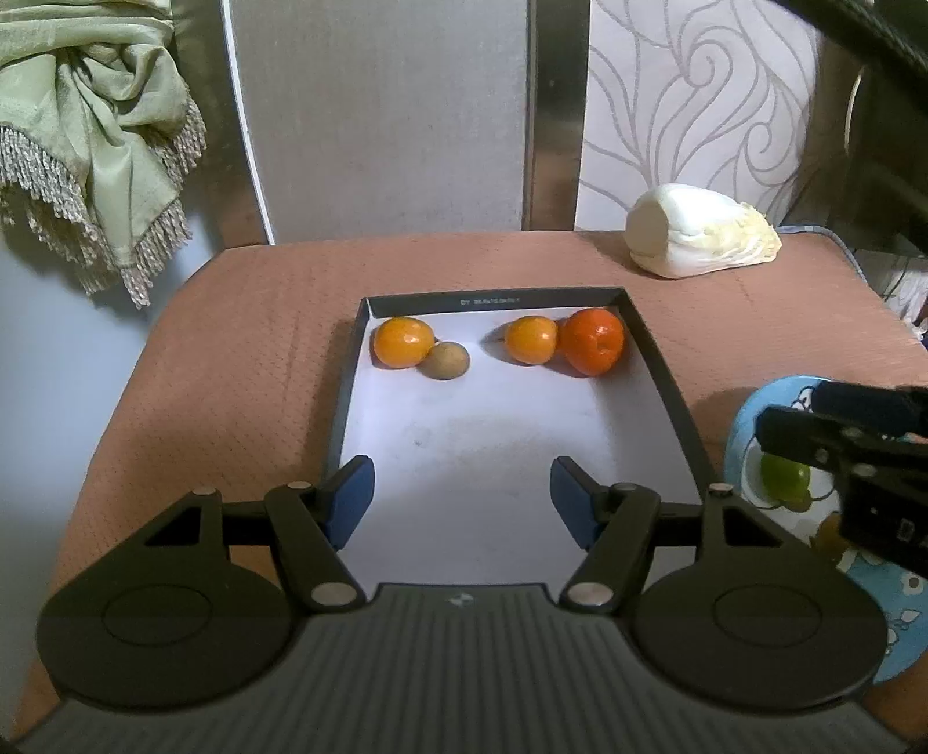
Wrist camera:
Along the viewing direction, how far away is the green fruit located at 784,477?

The depth is 18.2 cm.

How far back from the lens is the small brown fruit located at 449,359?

It's about 25.9 cm away.

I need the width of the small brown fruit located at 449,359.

Close to 2.4 cm.

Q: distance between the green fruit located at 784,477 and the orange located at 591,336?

14.1 cm or so.

